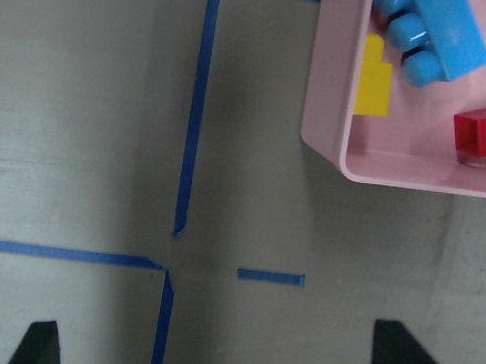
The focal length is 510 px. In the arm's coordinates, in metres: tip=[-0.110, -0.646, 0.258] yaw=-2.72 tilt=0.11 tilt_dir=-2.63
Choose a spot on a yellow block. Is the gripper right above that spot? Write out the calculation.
Yellow block: at (377, 72)
Where the gripper would land: (162, 181)
Gap right in the picture ≈ 0.147 m
Gap up in the picture ≈ 0.083 m
Picture right, in the arm's axes = (cos(yaw), sin(yaw)) = (cos(-2.72), sin(-2.72)) = (-0.912, -0.409)
Picture up, in the arm's axes = (-sin(yaw), cos(yaw)) = (0.409, -0.912)
Move = gap right × picture right + gap up × picture up = 0.147 × (-0.912, -0.409) + 0.083 × (0.409, -0.912) = (-0.100, -0.136) m
Goal = tip + move = (-0.110, -0.646) + (-0.100, -0.136) = (-0.210, -0.782) m
Length of the move = √((-0.100)² + (-0.136)²) = 0.169 m
Lined up (within 0.02 m)? 0.169 ≥ 0.02, so no
